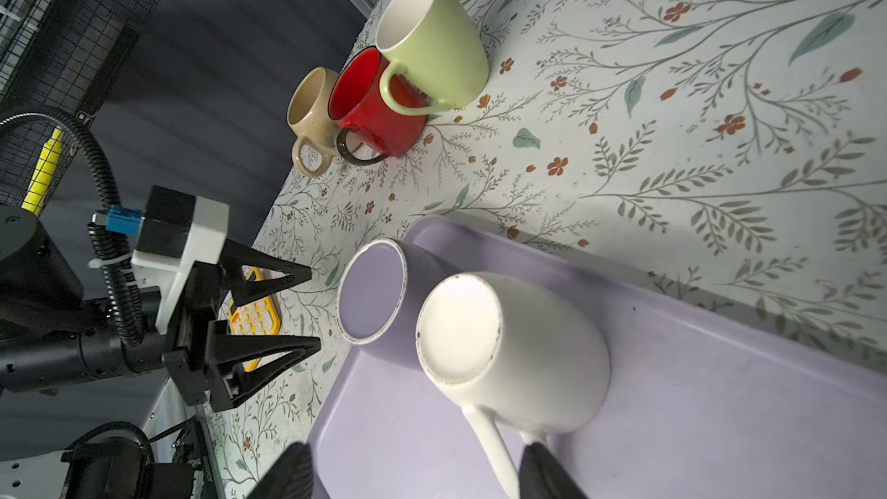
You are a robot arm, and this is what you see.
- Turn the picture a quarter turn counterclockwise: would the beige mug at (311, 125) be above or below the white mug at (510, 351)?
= below
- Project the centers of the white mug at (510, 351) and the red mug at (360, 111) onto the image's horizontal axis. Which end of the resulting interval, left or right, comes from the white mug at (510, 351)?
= right
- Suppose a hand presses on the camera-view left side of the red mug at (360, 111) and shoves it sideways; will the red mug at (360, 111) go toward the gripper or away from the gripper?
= toward the gripper
